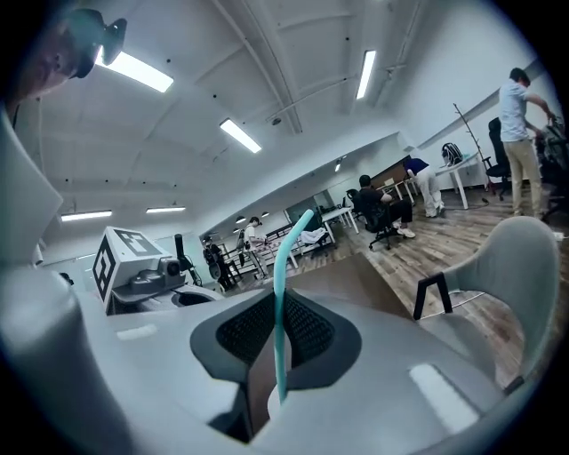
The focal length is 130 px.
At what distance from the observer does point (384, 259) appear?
1.590 metres

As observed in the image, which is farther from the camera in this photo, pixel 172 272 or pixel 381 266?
pixel 381 266

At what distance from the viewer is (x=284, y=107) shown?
1977 mm

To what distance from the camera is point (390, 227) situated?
1.898m

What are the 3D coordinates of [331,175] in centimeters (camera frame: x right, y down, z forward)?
(188.3, -191.6, 493.1)

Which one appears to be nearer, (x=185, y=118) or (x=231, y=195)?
(x=185, y=118)

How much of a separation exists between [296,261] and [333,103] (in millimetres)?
4232

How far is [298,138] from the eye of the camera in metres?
3.457

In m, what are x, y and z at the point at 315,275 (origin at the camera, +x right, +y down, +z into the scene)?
(0.159, 0.255, 0.633)

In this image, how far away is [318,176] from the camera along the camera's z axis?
489.5 cm

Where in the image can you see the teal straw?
[277,329]

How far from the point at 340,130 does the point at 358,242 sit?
3.019 metres

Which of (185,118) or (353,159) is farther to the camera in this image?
(353,159)

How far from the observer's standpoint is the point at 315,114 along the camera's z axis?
290.1 centimetres

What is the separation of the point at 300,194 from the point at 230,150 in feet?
9.582

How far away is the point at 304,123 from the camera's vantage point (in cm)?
314.0

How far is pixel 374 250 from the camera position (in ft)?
6.526

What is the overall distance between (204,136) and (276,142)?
201.2 cm
